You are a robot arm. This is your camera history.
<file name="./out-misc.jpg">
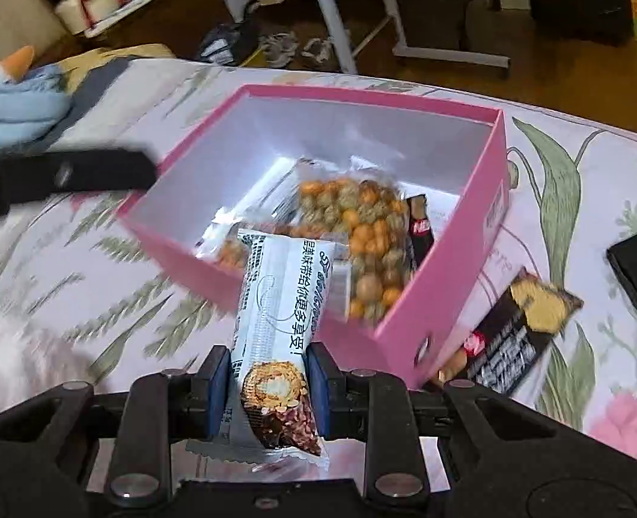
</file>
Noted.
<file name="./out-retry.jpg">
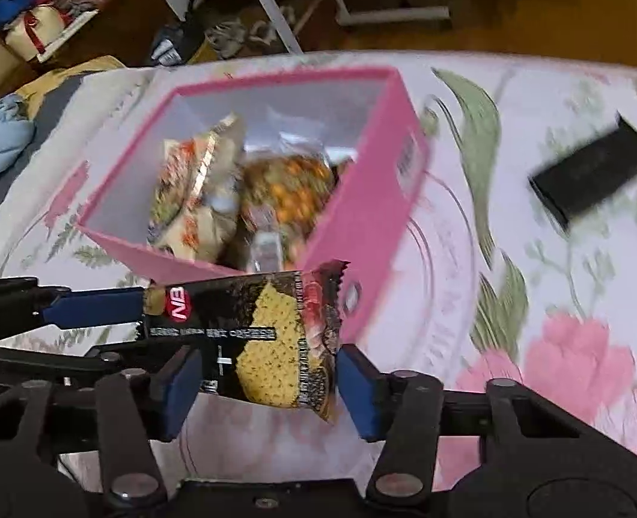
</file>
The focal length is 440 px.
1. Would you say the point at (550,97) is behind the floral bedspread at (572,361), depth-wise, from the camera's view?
Yes.
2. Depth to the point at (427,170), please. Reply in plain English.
Roughly 40 centimetres.
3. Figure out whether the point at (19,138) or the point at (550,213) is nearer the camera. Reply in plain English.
Going with the point at (550,213).
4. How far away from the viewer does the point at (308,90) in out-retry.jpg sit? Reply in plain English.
Close to 40 centimetres.
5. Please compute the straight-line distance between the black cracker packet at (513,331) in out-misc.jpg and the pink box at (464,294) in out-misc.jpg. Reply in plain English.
The distance is about 5 centimetres.
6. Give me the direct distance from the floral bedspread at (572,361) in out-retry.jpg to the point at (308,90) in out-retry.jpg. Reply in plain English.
It's about 32 centimetres.
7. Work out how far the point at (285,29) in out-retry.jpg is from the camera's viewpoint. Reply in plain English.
About 107 centimetres.
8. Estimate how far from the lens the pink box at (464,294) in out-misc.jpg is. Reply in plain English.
I'd estimate 33 centimetres.
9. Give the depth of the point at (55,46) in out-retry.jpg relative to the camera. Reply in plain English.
105 centimetres or so.
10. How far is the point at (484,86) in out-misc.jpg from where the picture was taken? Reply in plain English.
Close to 119 centimetres.
